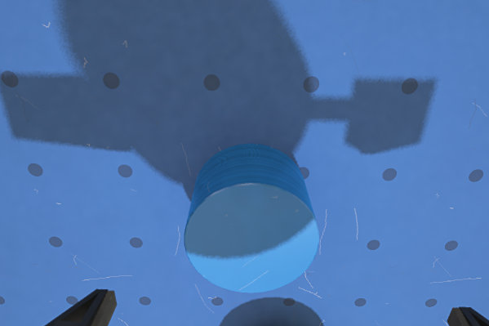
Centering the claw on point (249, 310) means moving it 0 inches left and 3 inches down.
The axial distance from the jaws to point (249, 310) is 3 inches.
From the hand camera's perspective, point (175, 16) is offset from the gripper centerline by 3 inches up.
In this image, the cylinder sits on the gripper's left.
